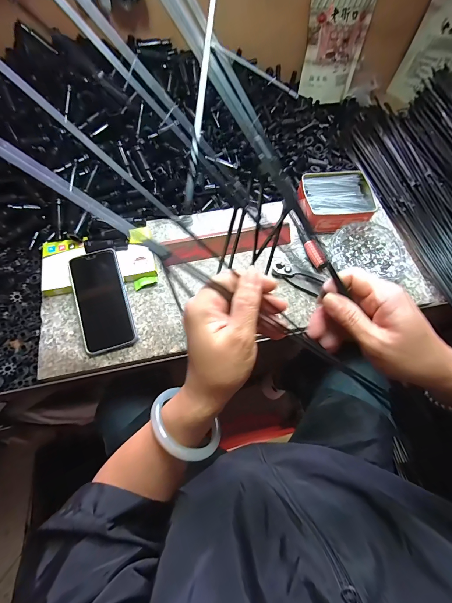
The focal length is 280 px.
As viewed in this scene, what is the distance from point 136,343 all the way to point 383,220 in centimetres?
51.1

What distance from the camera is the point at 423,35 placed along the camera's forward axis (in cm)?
64.8

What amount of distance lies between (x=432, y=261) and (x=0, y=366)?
740mm

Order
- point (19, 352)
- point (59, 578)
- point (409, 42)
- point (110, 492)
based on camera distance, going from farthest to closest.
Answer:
point (409, 42) → point (19, 352) → point (110, 492) → point (59, 578)

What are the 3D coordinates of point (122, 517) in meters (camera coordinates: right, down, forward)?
(-0.091, 0.188, 0.244)

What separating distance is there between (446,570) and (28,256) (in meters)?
0.639

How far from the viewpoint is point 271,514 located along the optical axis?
249 mm

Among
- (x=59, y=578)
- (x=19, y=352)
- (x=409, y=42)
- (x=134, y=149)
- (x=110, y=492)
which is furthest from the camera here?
(x=409, y=42)

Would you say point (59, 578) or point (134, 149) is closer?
point (59, 578)

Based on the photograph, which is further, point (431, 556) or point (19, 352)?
point (19, 352)

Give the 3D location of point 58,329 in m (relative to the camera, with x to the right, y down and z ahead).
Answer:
(-0.261, 0.043, 0.433)

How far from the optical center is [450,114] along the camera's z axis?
0.599m

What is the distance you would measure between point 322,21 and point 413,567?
2.790 ft

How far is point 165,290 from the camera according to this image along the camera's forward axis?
465 mm

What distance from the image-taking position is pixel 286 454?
415 mm

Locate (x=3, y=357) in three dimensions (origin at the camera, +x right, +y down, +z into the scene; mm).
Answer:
(-339, 85, 424)

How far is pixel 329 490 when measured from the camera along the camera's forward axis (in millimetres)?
305

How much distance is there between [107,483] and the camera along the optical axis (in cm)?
25.9

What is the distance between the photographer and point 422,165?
1.933 ft

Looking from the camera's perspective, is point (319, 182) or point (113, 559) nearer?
point (113, 559)

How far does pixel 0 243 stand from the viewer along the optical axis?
1.593ft

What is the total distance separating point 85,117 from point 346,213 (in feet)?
1.620

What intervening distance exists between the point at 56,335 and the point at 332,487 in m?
0.427
